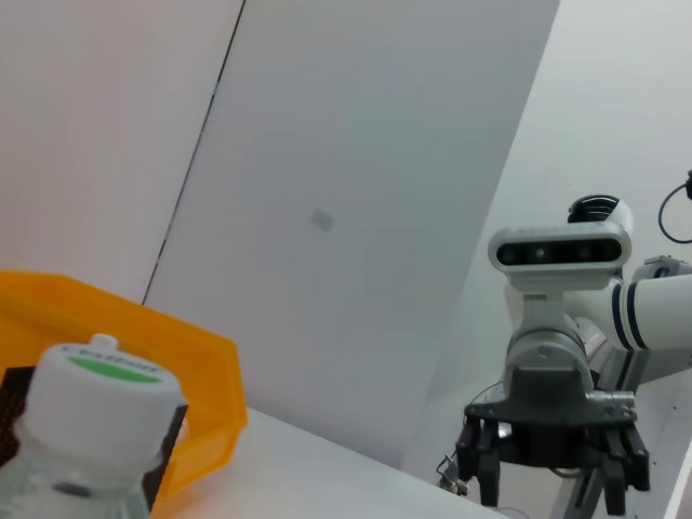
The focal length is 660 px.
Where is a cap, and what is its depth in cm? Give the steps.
Location: (102, 404)
Edge pixels: (35, 372), (167, 432)
Size in pixels = sqrt((167 - 35)^2 + (432 - 372)^2) = 145 px
True size ≈ 3.2 cm
Depth = focal length * true size / size in pixels = 660 * 3.2 / 145 = 14.6 cm
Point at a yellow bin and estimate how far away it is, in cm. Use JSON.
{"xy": [47, 310], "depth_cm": 46.1}
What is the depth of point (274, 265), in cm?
87.7
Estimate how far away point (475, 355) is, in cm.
244.7
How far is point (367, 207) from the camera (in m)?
0.861
